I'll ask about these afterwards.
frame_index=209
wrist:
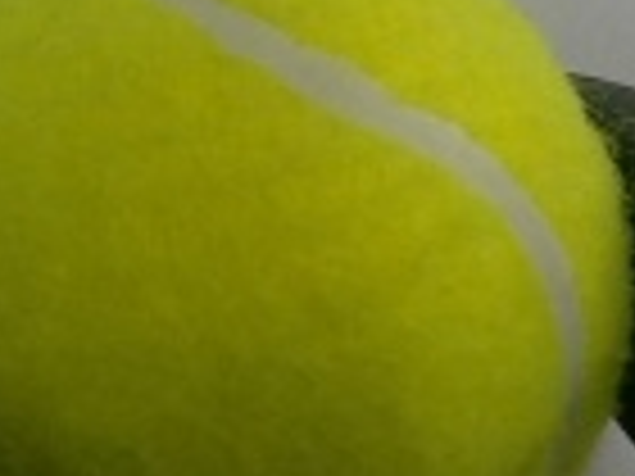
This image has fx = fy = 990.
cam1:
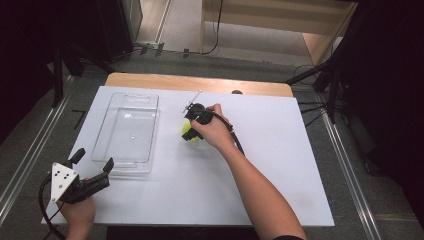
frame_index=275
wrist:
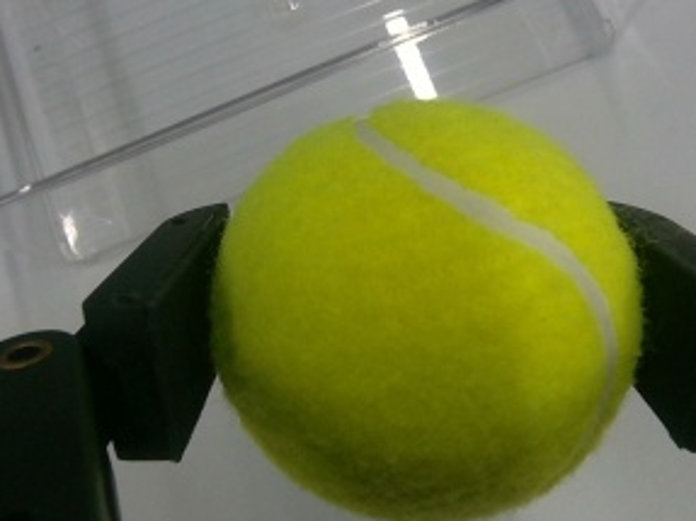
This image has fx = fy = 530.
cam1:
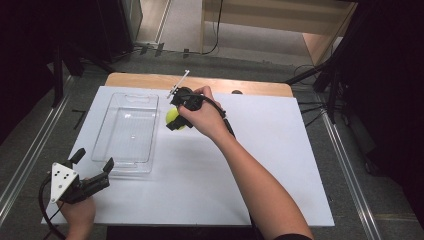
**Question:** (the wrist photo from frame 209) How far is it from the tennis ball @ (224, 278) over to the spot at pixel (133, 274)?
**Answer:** 0.006 m.

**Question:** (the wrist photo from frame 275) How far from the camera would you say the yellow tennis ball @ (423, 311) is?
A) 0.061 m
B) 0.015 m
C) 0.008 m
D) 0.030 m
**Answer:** A

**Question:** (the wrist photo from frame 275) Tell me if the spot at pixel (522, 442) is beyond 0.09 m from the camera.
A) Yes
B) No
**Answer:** B

